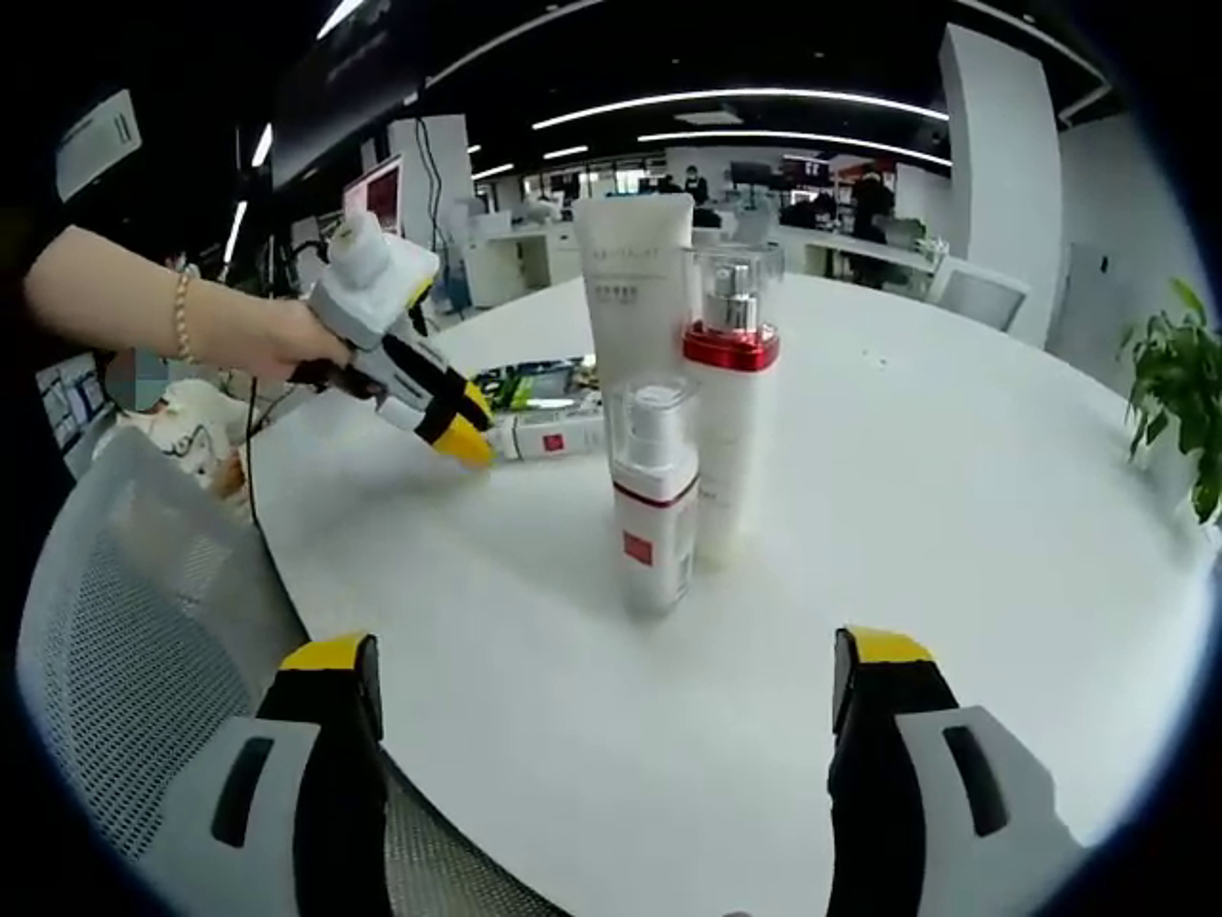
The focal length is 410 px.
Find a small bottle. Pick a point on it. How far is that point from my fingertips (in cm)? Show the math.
Where the fingertips would meet: pixel (638, 624), depth ≈ 12.8 cm
Small bottle: pixel (655, 463), depth ≈ 14.5 cm
Forward = object depth - fingertip depth = 14.5 - 12.8 = 1.7 cm
Right of the fingertips ≈ 0.7 cm
Down from the fingertips ≈ -5.4 cm
Distance = √(forward² + right² + down²) = √(1.7² + 0.7² + (-5.4)²) = 5.7 cm
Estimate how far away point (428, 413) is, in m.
0.268
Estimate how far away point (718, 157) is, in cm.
438.5
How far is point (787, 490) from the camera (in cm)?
26.5
